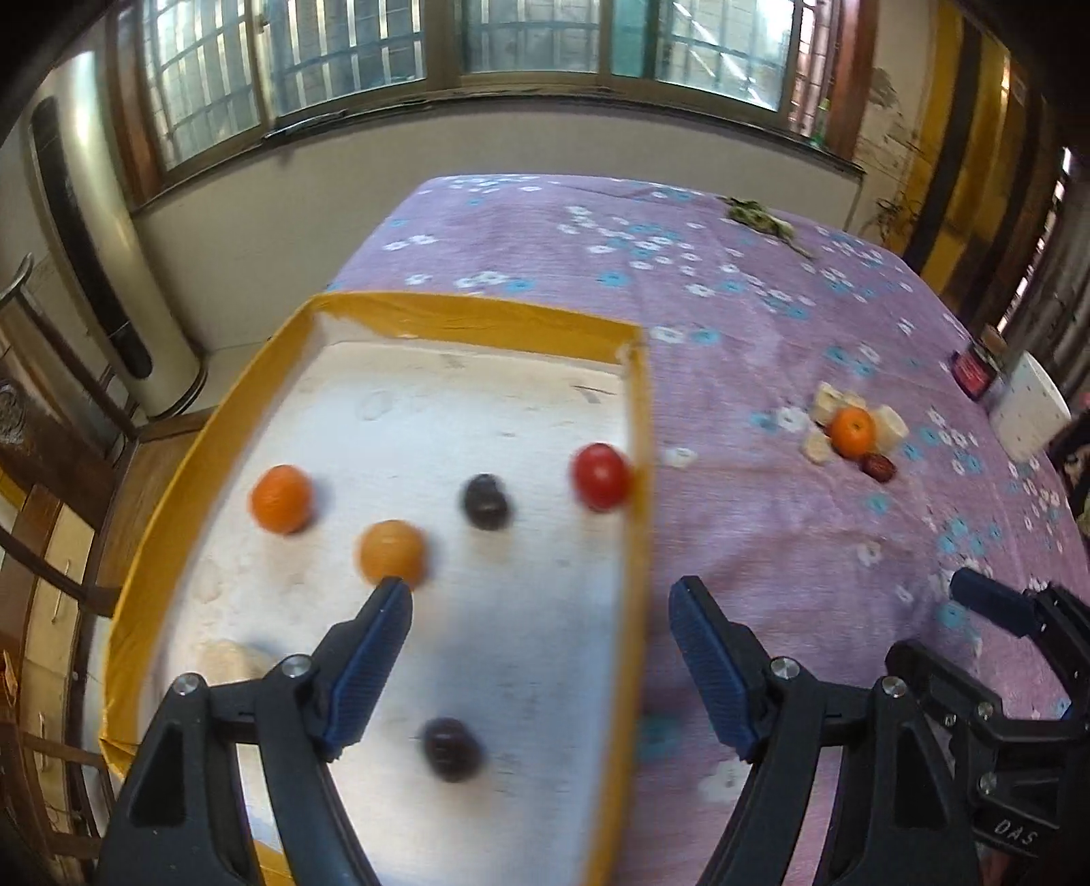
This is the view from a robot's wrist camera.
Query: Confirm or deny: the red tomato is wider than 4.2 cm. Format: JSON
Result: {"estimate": false}
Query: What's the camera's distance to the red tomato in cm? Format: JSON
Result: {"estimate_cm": 19.6}
